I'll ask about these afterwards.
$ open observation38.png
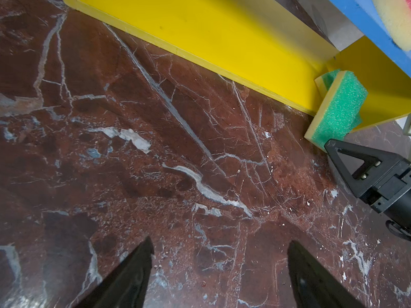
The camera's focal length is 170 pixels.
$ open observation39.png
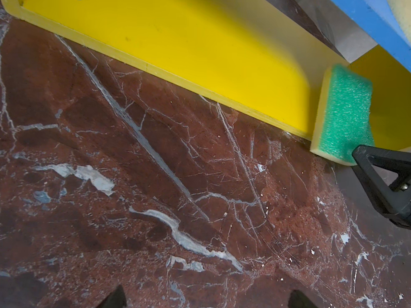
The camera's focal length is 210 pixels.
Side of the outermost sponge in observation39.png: right.
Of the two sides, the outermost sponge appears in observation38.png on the right.
